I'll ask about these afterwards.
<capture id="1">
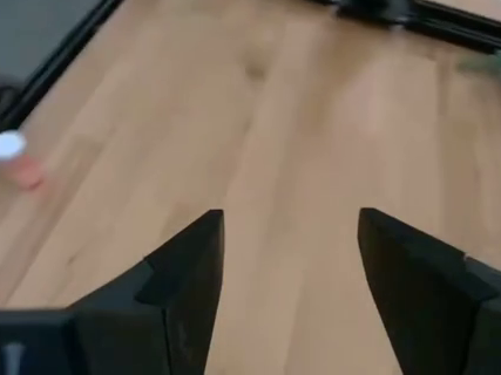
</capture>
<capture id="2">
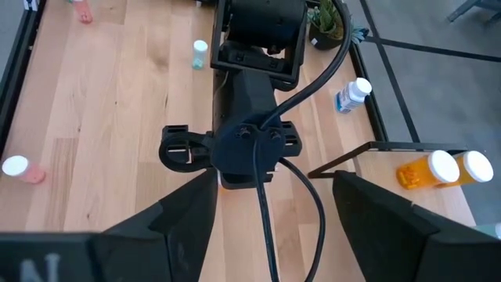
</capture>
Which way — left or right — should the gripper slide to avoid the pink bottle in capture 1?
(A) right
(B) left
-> A
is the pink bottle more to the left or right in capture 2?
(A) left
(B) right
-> A
